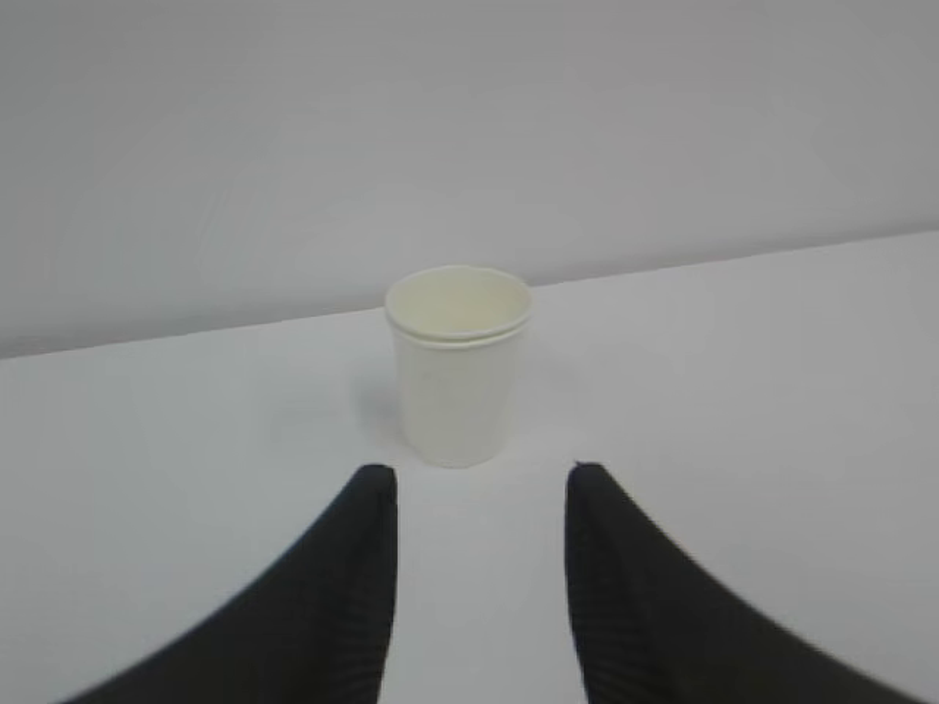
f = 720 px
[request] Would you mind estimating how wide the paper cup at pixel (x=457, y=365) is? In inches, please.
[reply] 2.3 inches
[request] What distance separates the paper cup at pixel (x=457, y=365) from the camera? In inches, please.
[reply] 13.1 inches
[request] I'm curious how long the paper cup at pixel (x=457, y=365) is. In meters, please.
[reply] 0.106 meters
